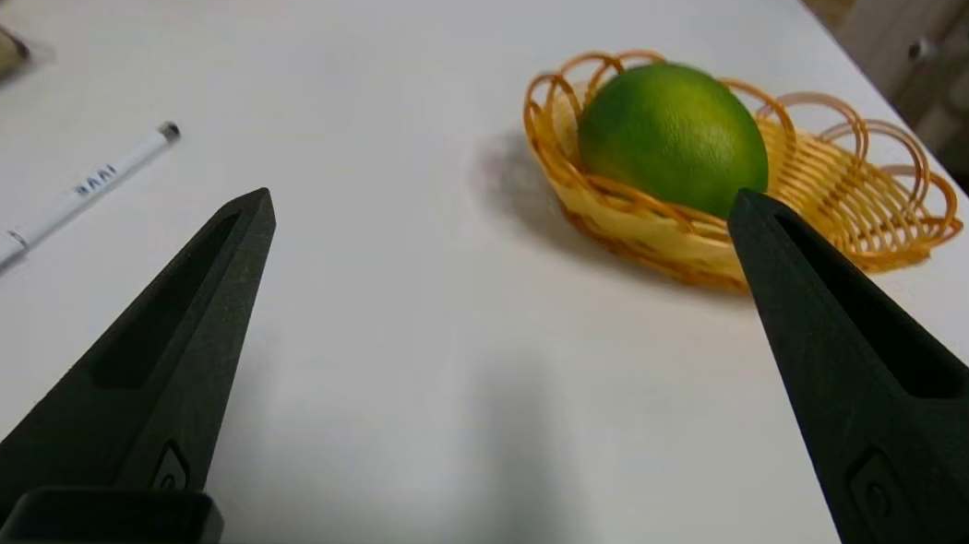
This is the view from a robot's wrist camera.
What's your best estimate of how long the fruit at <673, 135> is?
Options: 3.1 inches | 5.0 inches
3.1 inches
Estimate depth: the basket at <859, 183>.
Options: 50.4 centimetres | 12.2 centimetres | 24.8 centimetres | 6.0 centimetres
24.8 centimetres
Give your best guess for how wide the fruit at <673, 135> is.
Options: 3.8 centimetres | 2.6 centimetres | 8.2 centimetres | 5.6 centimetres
5.6 centimetres
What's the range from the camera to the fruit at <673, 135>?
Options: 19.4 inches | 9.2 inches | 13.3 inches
9.2 inches
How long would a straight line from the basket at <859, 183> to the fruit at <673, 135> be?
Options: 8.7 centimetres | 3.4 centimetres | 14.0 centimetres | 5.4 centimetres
8.7 centimetres
